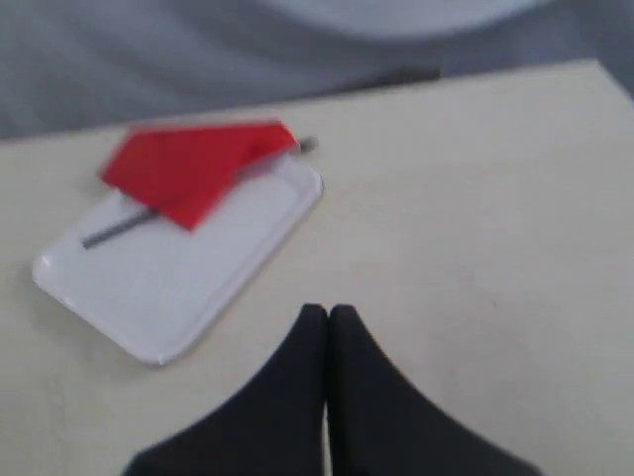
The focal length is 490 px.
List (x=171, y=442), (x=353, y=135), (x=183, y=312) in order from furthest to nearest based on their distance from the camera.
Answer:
(x=353, y=135) > (x=183, y=312) > (x=171, y=442)

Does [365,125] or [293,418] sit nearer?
[293,418]

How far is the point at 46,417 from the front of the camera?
0.390m

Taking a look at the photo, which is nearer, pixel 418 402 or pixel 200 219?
pixel 418 402

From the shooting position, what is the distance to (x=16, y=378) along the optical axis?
415mm

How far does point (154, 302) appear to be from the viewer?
0.459 metres

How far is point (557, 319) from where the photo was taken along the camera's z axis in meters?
0.428

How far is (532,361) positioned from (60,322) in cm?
41.3

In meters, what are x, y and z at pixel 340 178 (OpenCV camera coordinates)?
(0.028, -0.045, 0.565)

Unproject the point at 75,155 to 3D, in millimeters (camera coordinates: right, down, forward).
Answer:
(-300, -78, 616)

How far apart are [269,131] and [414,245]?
0.220 meters

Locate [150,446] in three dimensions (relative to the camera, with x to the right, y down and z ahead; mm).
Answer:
(-124, 172, 370)

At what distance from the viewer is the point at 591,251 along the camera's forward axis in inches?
18.80

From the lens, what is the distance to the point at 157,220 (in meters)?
0.531

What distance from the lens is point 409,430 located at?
0.216 feet

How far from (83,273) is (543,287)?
17.30 inches

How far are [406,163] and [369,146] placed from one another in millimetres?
53

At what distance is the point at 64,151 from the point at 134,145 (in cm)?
10.9

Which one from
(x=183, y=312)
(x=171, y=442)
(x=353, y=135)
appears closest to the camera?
(x=171, y=442)

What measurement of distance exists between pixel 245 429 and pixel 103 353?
16.24 inches

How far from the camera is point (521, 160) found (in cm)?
57.3

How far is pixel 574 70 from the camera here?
2.287ft

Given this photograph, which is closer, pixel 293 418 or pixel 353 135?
pixel 293 418
